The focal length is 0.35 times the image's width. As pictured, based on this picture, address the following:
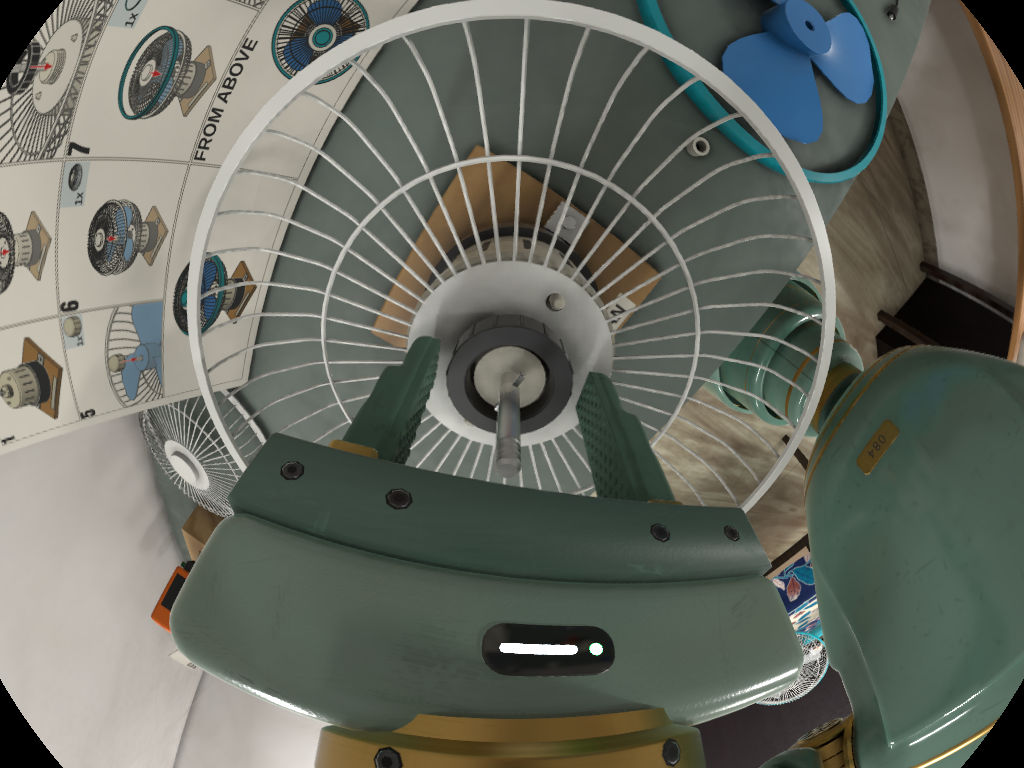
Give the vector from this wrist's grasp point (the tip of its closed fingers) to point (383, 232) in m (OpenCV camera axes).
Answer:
(-0.094, -0.107, 0.081)

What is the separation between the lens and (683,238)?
23.2cm

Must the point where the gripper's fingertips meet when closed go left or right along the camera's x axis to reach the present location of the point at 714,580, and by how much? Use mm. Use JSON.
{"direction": "right", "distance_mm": 40}

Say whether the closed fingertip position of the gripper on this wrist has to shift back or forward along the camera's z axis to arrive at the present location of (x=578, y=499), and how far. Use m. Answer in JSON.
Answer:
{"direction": "back", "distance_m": 0.086}

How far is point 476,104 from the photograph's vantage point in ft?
0.616

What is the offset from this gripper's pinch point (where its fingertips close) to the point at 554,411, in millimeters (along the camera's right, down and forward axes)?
(18, 16, -2)

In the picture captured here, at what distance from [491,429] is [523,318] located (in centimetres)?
5.1

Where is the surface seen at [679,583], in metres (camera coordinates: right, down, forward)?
(0.031, 0.037, 0.054)

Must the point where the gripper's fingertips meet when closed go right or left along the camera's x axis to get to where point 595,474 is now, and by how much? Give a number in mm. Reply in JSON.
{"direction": "right", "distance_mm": 29}

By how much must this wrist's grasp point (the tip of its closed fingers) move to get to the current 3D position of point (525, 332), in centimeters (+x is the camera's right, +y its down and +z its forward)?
(0.5, -1.5, -2.0)

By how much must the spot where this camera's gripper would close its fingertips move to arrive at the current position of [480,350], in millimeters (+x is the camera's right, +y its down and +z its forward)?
(-12, -9, -16)

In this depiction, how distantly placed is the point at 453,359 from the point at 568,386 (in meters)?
0.048

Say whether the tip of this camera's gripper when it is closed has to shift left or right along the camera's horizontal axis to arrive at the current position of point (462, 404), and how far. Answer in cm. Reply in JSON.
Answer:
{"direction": "left", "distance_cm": 2.1}

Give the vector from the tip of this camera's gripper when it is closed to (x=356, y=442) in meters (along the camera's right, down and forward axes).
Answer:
(-0.038, 0.019, -0.071)

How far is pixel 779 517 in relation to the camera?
1.693 metres

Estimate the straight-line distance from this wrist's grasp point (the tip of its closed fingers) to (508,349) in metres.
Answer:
0.014

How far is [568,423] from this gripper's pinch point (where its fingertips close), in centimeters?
4.6

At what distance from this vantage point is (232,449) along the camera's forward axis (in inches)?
5.05

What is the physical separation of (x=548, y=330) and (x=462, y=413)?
0.051 metres

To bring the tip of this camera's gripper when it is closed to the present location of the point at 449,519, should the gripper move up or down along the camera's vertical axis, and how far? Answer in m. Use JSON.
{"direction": "down", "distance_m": 0.027}
